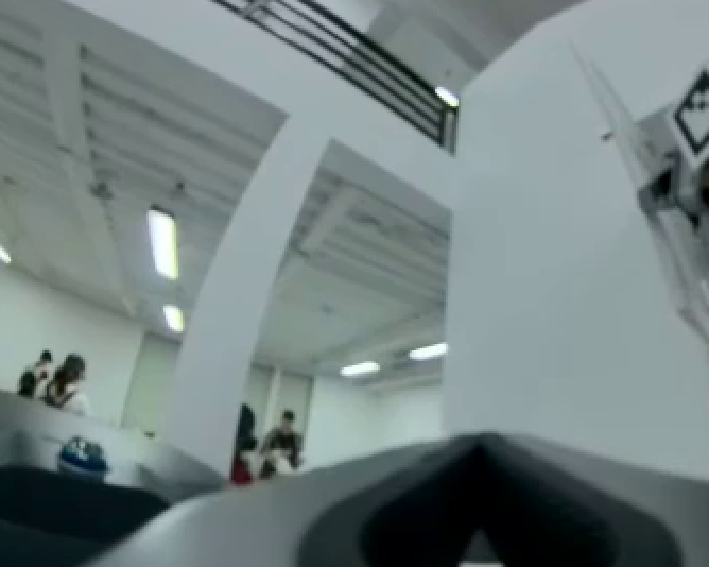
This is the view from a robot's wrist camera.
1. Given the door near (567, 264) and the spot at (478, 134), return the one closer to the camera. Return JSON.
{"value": "door near (567, 264)"}
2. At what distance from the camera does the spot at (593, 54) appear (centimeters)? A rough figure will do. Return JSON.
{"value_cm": 106}
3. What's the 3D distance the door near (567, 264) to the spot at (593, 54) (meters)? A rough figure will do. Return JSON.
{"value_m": 1.20}
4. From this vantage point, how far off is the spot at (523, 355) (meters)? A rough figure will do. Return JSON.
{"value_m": 0.94}
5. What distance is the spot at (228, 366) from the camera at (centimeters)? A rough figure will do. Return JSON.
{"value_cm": 102}
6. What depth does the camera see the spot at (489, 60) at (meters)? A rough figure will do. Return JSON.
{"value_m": 2.95}
